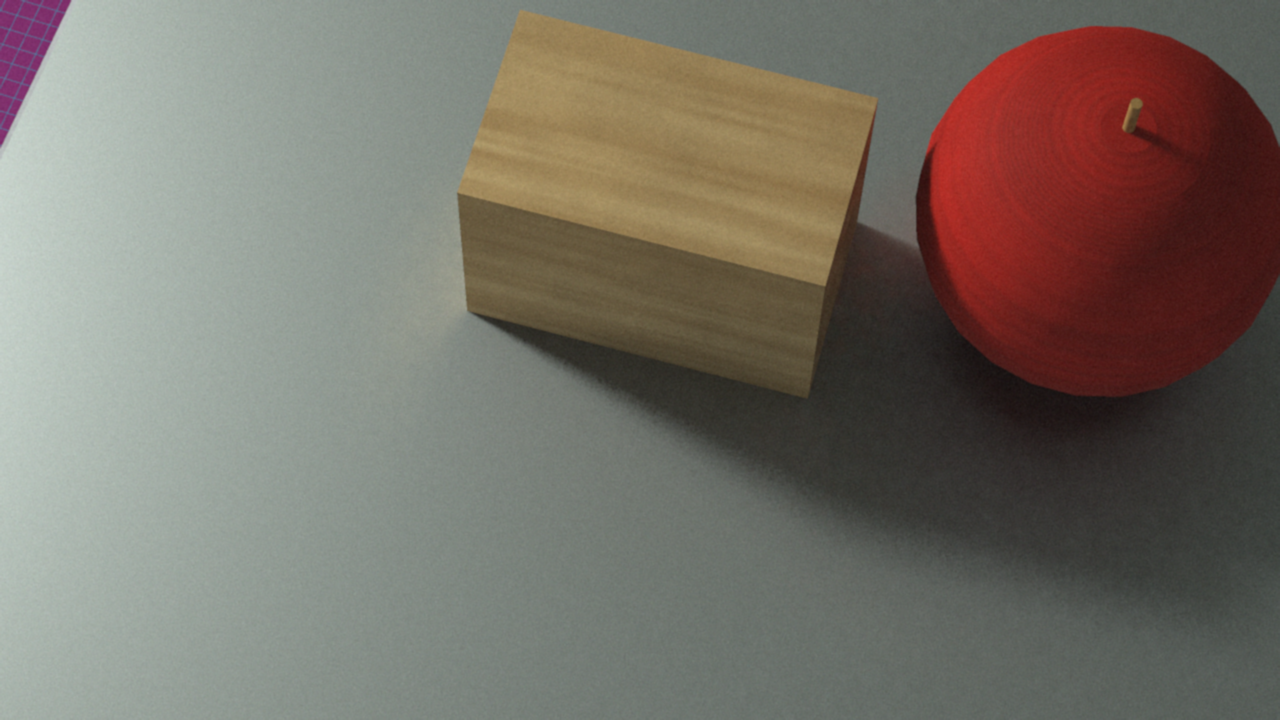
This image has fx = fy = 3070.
Distance (the block at (663, 202), the surface at (339, 691)):
126 mm
viewer distance to the surface at (1227, 108):
646 mm
the block at (663, 202) distance from lens:
648 mm
